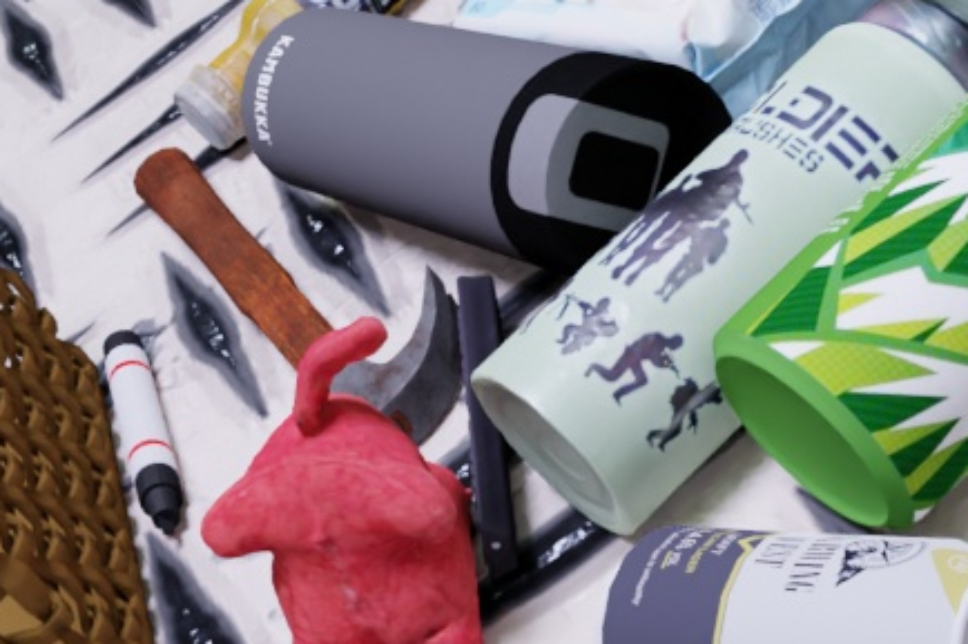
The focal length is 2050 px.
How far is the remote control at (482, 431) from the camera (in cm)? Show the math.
Edges: (476, 275), (499, 584)
True size across the view: about 11.3 cm
Apparent size = sqrt((499 - 476)^2 + (584 - 275)^2) = 310 px
Distance from the camera = focal length * true size / apparent size = 2050 * 11.3 / 310 = 74.7 cm
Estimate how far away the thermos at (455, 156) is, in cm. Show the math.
Edges: (247, 66), (709, 144)
True size across the view: about 18.7 cm
Apparent size = sqrt((709 - 247)^2 + (144 - 66)^2) = 469 px
Distance from the camera = focal length * true size / apparent size = 2050 * 18.7 / 469 = 81.7 cm
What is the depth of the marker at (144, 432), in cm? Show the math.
Edges: (112, 333), (170, 536)
True size across the view: about 9.0 cm
Apparent size = sqrt((170 - 112)^2 + (536 - 333)^2) = 211 px
Distance from the camera = focal length * true size / apparent size = 2050 * 9.0 / 211 = 87.4 cm
